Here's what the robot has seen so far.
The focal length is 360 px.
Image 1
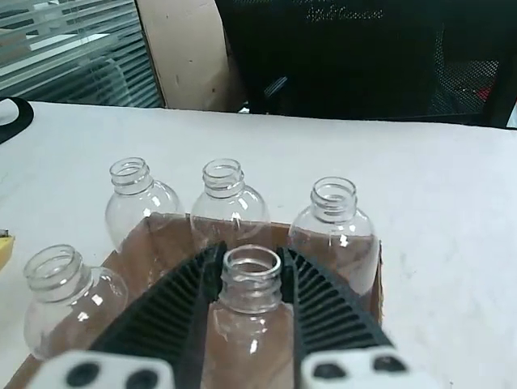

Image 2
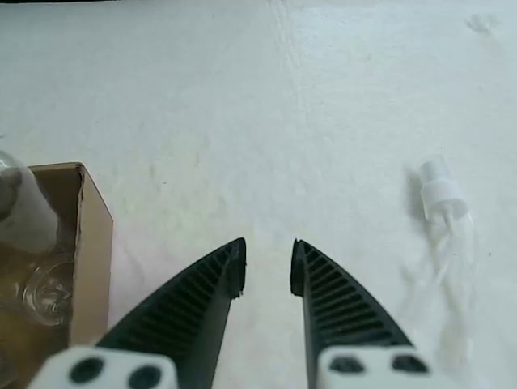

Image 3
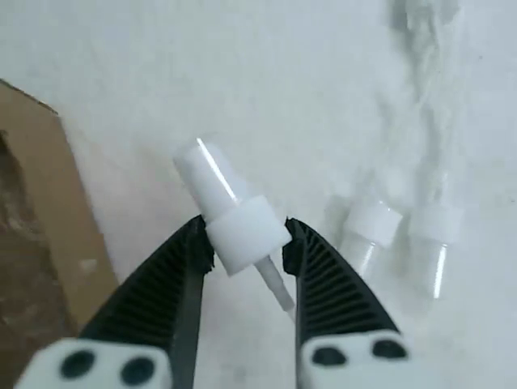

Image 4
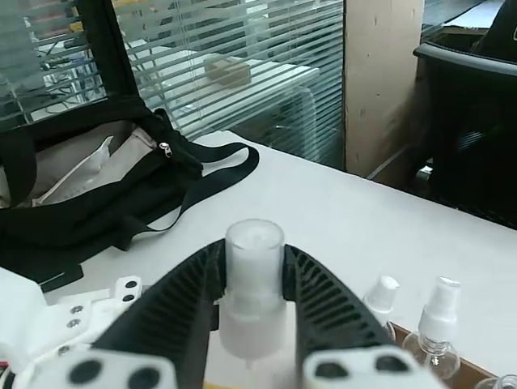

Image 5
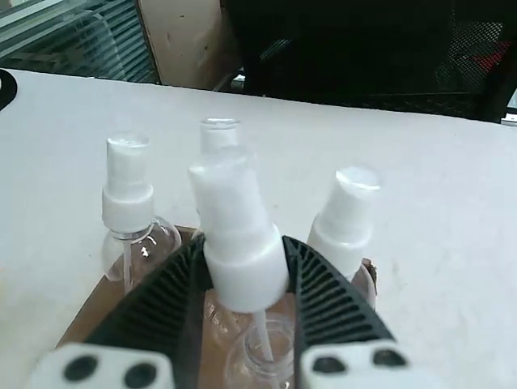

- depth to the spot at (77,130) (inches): 18.8
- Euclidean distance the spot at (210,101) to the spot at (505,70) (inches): 15.8
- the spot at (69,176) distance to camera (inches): 16.1
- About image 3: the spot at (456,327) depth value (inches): 6.8
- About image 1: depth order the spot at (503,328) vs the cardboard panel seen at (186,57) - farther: cardboard panel seen at (186,57)
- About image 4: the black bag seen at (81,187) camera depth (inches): 20.8
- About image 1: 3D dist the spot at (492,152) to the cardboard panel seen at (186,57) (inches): 39.6
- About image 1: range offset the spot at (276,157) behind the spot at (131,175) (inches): 8.0
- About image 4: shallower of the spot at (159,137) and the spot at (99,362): spot at (99,362)
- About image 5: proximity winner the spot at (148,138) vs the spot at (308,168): spot at (308,168)
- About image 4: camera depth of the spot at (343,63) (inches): 42.4
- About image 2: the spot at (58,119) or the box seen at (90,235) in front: box seen at (90,235)
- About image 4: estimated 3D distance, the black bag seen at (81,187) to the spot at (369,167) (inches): 42.7
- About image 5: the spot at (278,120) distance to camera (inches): 18.0
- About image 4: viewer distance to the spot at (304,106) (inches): 44.9
